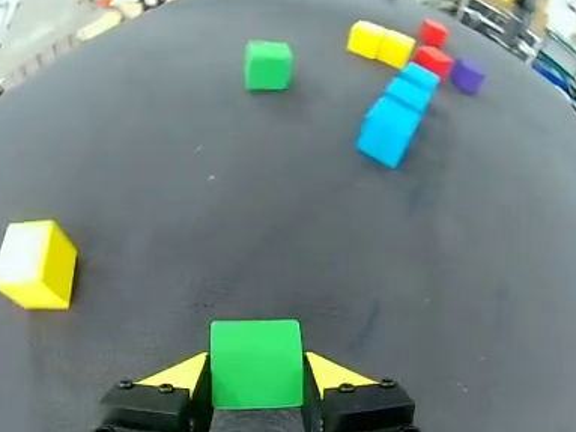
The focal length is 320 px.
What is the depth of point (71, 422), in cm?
10.5
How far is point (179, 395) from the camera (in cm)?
7.2
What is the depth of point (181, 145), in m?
0.190
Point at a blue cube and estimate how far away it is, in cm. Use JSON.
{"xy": [390, 125], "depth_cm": 17.8}
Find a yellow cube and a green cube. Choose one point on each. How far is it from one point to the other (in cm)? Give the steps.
Yellow cube: at (36, 259), depth ≈ 10.9 cm
Green cube: at (253, 354), depth ≈ 10.0 cm
Difference across the image ≈ 9.8 cm
Depth difference = 10.9 − 10.0 = 0.9 cm
Distance = √(difference across the image² + depth difference²) = √(9.8² + 0.9²) = 9.8 cm
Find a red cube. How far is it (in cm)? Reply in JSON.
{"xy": [433, 33], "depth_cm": 32.4}
